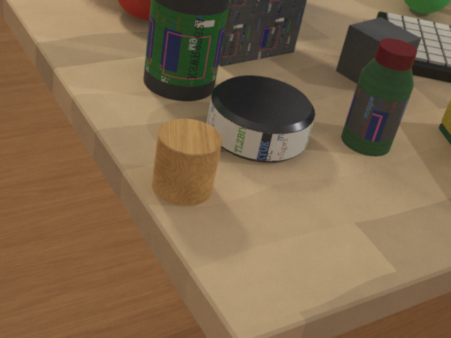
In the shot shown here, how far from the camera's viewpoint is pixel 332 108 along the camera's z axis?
0.614 meters

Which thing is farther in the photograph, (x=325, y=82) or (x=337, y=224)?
(x=325, y=82)

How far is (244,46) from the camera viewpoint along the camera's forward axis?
2.126 feet

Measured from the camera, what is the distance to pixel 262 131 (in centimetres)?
50.4

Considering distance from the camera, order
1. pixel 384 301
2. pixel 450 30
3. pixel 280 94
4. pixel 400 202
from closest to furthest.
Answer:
pixel 384 301 < pixel 400 202 < pixel 280 94 < pixel 450 30

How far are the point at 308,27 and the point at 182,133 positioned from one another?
1.143ft

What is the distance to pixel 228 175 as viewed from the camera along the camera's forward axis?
505 mm

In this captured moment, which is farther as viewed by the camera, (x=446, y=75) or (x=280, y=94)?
(x=446, y=75)

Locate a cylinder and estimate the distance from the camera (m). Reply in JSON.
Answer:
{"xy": [185, 161], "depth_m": 0.444}

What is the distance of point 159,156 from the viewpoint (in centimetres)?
45.5

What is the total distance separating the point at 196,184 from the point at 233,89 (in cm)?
11.6

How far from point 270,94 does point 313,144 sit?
0.057 m

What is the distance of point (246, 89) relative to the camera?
1.783ft

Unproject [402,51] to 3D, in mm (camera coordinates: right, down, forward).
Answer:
(138, -92, 519)

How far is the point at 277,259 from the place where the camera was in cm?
43.9

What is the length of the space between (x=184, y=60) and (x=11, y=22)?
235 mm

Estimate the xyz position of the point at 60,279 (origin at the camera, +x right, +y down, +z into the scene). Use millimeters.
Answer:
(-318, 213, 1287)

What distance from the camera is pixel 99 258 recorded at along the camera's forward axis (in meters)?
1.350
